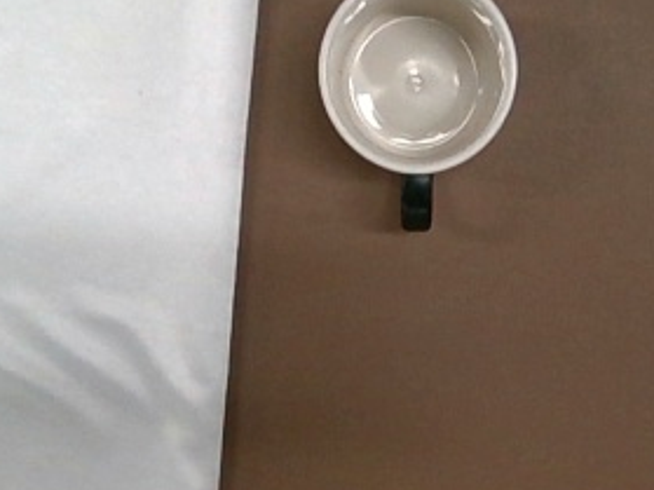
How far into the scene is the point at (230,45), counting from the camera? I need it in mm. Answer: 532mm
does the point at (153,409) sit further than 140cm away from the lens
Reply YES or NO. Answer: NO
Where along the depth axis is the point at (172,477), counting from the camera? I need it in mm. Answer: 563mm
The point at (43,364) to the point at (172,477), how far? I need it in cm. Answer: 10cm
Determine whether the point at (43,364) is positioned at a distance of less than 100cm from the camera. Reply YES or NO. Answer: YES
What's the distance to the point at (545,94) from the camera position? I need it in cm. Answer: 52cm
